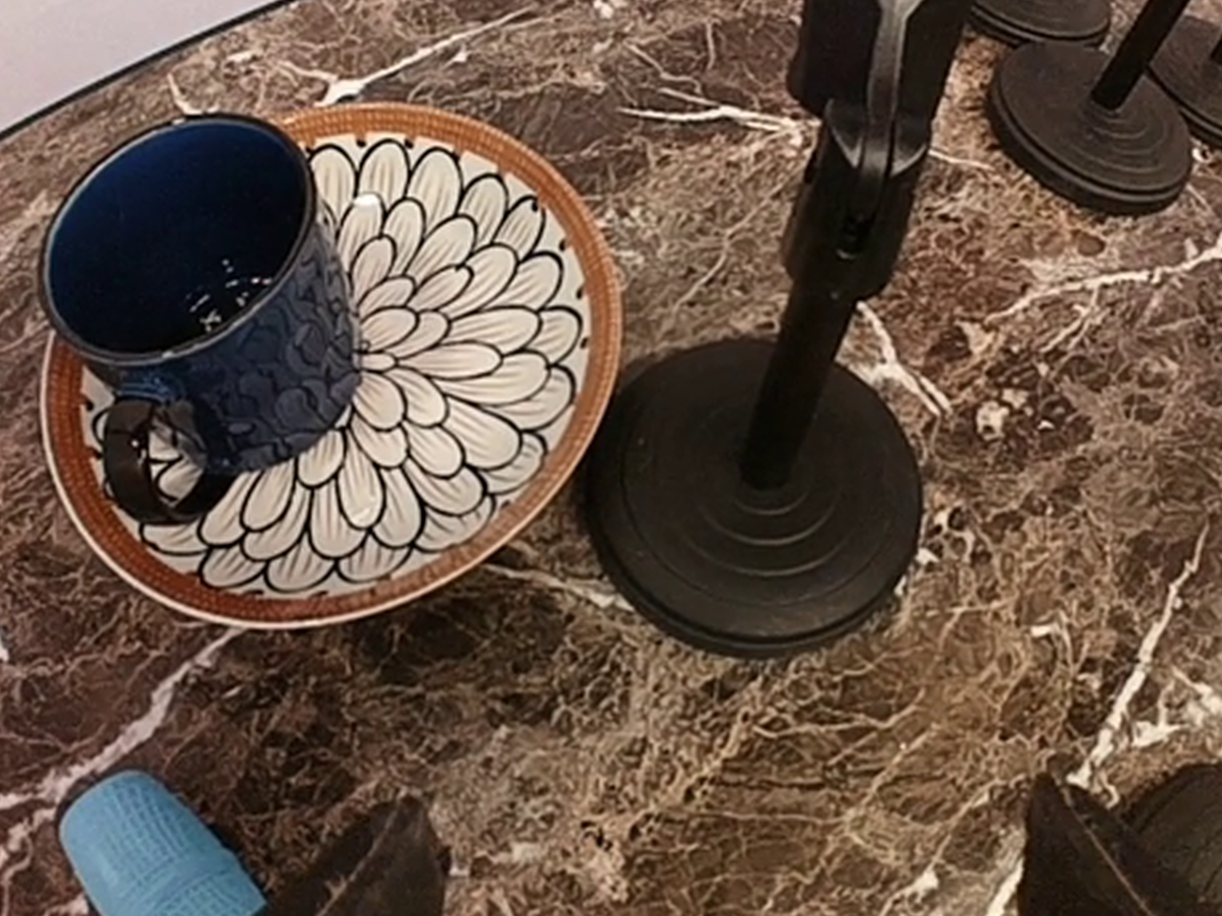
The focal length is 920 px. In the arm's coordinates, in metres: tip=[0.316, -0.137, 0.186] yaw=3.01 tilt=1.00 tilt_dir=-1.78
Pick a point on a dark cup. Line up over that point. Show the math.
Dark cup: at (190, 272)
Going straight down, the gripper lands at: (655, 874)
Error right in the picture ~ -0.165 m
Error up in the picture ~ 0.171 m
Picture right, in the arm's axes = (cos(yaw), sin(yaw)) = (cos(3.01), sin(3.01)) = (-0.991, 0.131)
Picture up, in the arm's axes = (-sin(yaw), cos(yaw)) = (-0.131, -0.991)
Move = error right * picture right + error up * picture up = -0.165 * (-0.991, 0.131) + 0.171 * (-0.131, -0.991) = (0.141, -0.191) m
New position = tip + move = (0.316, -0.137) + (0.141, -0.191) = (0.457, -0.328) m
Length of the move = sqrt(0.141**2 + (-0.191)**2) = 0.237 m
Already lined up (within 0.02 m)? 0.237 >= 0.02, so no
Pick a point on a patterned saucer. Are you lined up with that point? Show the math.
Patterned saucer: at (480, 267)
Going straight down, the gripper lands at: (655, 874)
Error right in the picture ~ -0.069 m
Error up in the picture ~ 0.205 m
Picture right, in the arm's axes = (cos(yaw), sin(yaw)) = (cos(3.01), sin(3.01)) = (-0.991, 0.131)
Picture up, in the arm's axes = (-sin(yaw), cos(yaw)) = (-0.131, -0.991)
Move = error right * picture right + error up * picture up = -0.069 * (-0.991, 0.131) + 0.205 * (-0.131, -0.991) = (0.042, -0.212) m
New position = tip + move = (0.316, -0.137) + (0.042, -0.212) = (0.358, -0.349) m
Length of the move = sqrt(0.042**2 + (-0.212)**2) = 0.216 m
Lined up (within 0.02 m)? 0.216 >= 0.02, so no
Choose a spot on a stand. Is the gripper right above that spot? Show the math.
Stand: at (752, 480)
Going straight down, the gripper lands at: (655, 874)
Error right in the picture ~ 0.028 m
Error up in the picture ~ 0.119 m
Picture right, in the arm's axes = (cos(yaw), sin(yaw)) = (cos(3.01), sin(3.01)) = (-0.991, 0.131)
Picture up, in the arm's axes = (-sin(yaw), cos(yaw)) = (-0.131, -0.991)
Move = error right * picture right + error up * picture up = 0.028 * (-0.991, 0.131) + 0.119 * (-0.131, -0.991) = (-0.043, -0.114) m
New position = tip + move = (0.316, -0.137) + (-0.043, -0.114) = (0.273, -0.251) m
Length of the move = sqrt((-0.043)**2 + (-0.114)**2) = 0.122 m
Lined up (within 0.02 m)? 0.122 >= 0.02, so no
